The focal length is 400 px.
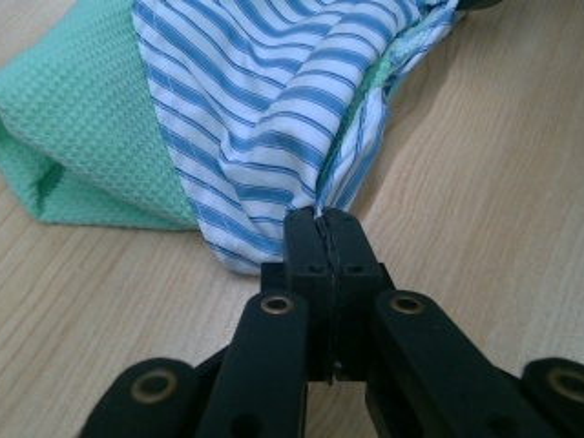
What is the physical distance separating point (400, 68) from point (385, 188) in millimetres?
39

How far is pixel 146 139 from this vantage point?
0.122 m

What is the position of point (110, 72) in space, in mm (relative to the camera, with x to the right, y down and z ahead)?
(-55, -45, 118)

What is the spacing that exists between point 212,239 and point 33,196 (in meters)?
0.072

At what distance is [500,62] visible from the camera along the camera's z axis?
0.495 ft

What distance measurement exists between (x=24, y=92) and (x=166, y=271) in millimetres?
62

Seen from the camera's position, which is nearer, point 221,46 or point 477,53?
point 221,46

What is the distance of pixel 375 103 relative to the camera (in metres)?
0.112

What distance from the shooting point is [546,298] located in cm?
11.7

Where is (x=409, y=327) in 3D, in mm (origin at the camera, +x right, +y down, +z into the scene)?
(19, 18, 66)

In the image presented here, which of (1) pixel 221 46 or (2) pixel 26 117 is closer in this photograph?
(2) pixel 26 117

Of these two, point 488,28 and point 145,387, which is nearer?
point 145,387

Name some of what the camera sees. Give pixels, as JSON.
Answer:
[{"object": "striped cloth", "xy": [272, 101]}]

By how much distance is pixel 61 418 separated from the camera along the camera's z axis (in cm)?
10.8

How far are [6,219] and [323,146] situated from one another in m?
0.113

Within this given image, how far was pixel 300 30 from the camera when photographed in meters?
0.148

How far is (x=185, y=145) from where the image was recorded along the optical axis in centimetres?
11.0

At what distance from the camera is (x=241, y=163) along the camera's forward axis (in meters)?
0.111
